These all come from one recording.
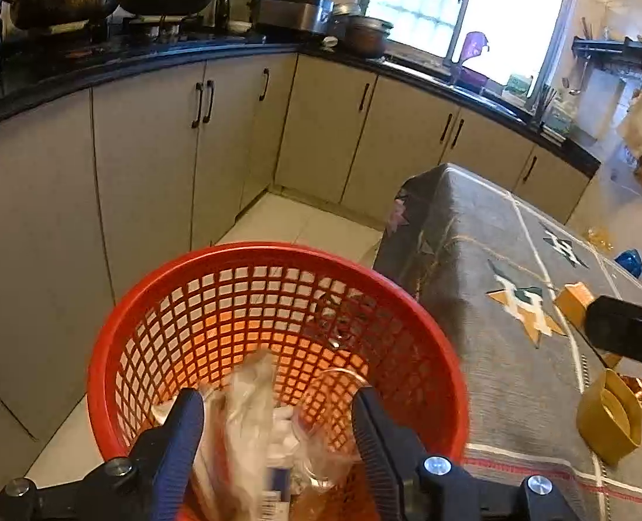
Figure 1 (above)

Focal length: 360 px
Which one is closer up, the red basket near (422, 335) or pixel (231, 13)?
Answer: the red basket near (422, 335)
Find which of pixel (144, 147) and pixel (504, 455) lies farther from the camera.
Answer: pixel (144, 147)
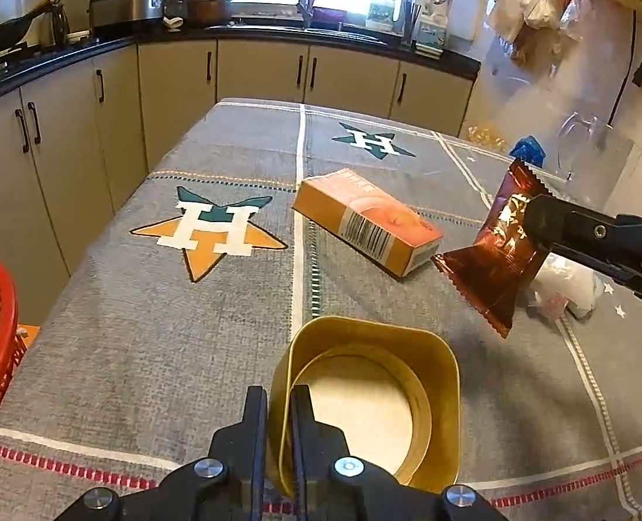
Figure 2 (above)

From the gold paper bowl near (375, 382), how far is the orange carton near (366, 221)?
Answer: about 0.125m
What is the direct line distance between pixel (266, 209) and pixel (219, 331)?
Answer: about 0.121m
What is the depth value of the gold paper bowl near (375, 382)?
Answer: about 0.137m
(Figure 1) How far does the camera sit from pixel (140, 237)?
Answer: about 0.825m
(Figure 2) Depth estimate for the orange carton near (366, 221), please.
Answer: about 0.237m
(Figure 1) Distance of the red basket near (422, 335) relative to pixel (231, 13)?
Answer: about 1.875m
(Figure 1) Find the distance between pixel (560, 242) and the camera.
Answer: about 0.496m
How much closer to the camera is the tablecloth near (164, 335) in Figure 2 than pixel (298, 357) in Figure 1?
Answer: 0.115m
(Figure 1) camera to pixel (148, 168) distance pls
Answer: about 0.752m
